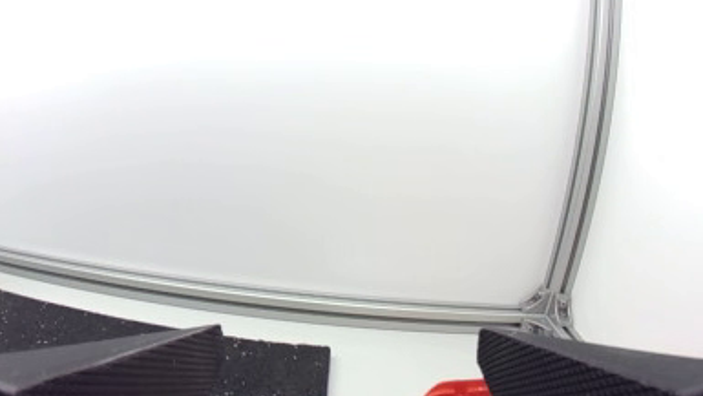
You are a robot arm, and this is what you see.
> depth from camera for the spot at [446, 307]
around 64.3 cm
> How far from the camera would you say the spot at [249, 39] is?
around 57.2 cm
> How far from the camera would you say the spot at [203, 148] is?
around 61.1 cm
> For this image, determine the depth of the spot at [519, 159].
around 61.4 cm
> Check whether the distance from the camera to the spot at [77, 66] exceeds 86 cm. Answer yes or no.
no
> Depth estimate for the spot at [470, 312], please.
around 63.2 cm
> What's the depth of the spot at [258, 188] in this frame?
around 62.6 cm
